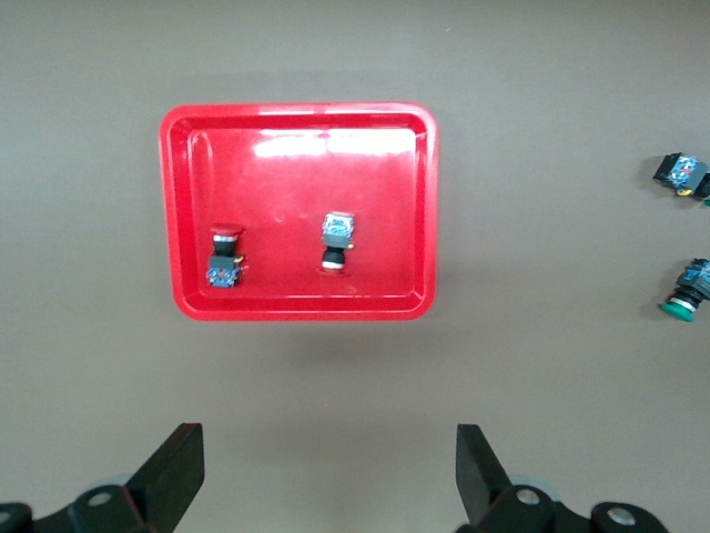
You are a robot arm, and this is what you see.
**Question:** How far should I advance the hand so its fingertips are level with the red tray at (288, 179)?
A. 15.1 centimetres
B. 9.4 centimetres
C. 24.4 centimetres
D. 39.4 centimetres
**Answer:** D

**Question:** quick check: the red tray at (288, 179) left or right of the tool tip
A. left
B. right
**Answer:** A

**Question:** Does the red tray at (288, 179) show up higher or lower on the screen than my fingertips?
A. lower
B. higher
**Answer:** B

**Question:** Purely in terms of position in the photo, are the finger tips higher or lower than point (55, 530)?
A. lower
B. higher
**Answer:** B

